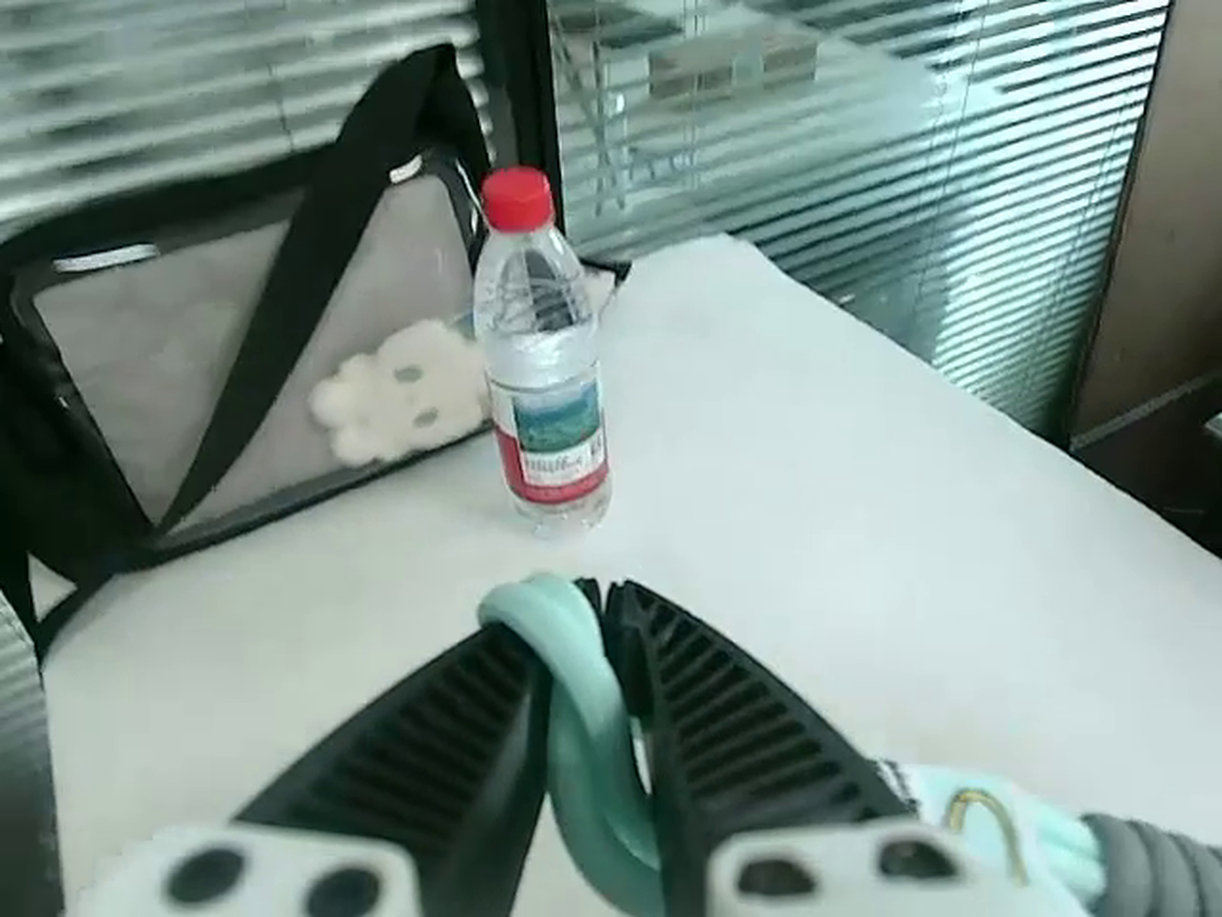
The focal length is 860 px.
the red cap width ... 3.2 centimetres
